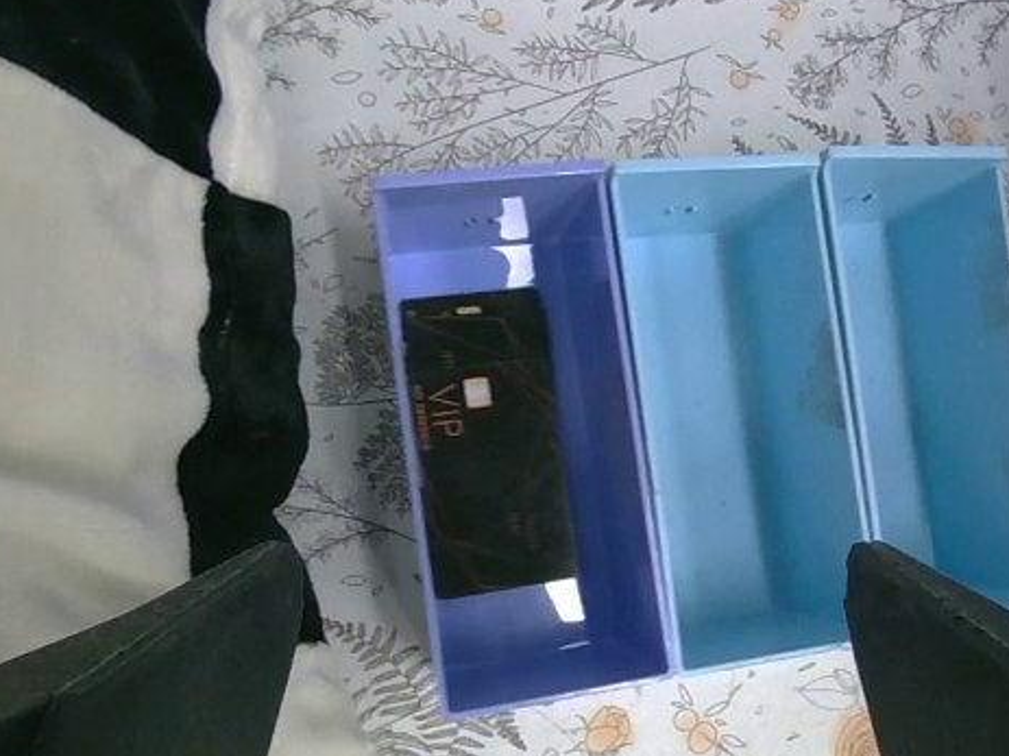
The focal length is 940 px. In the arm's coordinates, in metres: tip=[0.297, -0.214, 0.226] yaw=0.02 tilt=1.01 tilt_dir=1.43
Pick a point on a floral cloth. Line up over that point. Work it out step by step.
Floral cloth: pixel (500, 31)
Going straight down, the gripper lands at: (450, 545)
Offset right in the image ≈ 0.017 m
Offset up in the image ≈ 0.207 m
Image right, in the arm's axes = (cos(yaw), sin(yaw)) = (cos(0.02), sin(0.02)) = (1.000, 0.020)
Image up, in the arm's axes = (-sin(yaw), cos(yaw)) = (-0.020, 1.000)
Move = offset right × image right + offset up × image up = 0.017 × (1.000, 0.020) + 0.207 × (-0.020, 1.000) = (0.013, 0.207) m
New position = tip + move = (0.297, -0.214) + (0.013, 0.207) = (0.310, -0.007) m
Length of the move = √(0.013² + 0.207²) = 0.207 m
Lined up already (within 0.02 m)? 0.207 ≥ 0.02, so no
